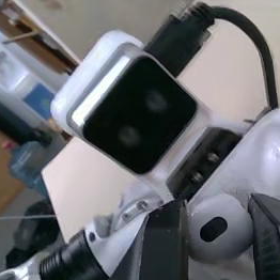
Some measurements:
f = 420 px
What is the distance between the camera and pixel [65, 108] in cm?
18.0 centimeters
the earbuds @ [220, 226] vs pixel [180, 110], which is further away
pixel [180, 110]
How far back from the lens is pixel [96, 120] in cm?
17.5 centimeters
